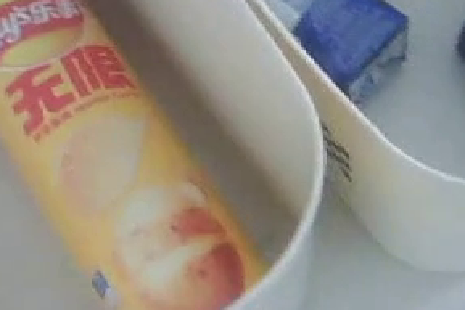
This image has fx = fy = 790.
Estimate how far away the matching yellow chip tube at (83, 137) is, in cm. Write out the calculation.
Actual size ≈ 6.2 cm
Edges: (23, 174), (149, 98)
Size in pixels = sqrt((149 - 23)^2 + (174 - 98)^2) = 147 px
Distance = focal length * actual size / size in pixels = 790 * 6.2 / 147 = 33.3 cm
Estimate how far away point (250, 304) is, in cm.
23.1
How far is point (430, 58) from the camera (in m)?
0.40
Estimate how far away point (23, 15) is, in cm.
34.6
